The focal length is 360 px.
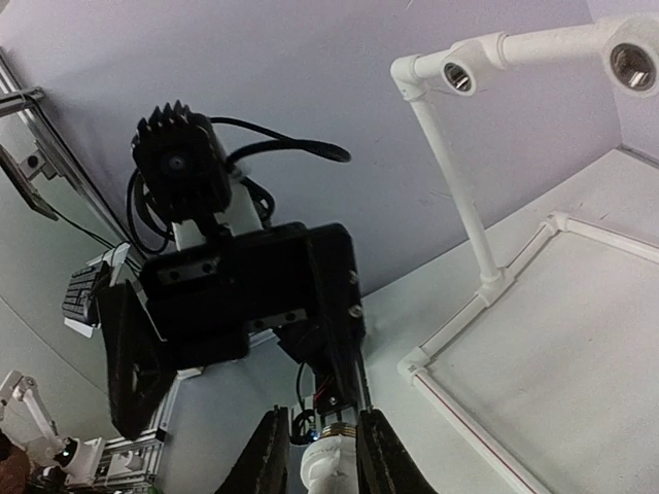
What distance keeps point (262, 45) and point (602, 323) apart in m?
0.680

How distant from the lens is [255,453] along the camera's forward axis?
70mm

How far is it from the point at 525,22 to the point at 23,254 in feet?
5.582

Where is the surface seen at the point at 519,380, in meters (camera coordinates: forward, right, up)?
(0.414, 0.271, -0.182)

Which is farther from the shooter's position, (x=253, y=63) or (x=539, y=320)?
(x=253, y=63)

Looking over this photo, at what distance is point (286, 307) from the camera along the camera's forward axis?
0.191m

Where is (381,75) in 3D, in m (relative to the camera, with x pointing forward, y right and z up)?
(0.560, 0.103, 0.298)

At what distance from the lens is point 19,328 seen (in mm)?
1175

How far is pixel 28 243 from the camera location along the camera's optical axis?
102.2 cm

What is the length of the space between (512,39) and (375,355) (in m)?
0.533

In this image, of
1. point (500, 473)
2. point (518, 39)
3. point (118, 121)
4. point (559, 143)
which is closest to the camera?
point (518, 39)

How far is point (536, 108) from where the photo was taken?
0.590 metres

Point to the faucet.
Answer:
(330, 468)

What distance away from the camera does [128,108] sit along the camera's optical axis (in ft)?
1.812

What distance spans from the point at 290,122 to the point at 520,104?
44.9cm

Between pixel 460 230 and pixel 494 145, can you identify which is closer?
pixel 494 145

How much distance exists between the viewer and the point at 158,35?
49.5cm

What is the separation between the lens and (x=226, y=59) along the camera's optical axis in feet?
1.737
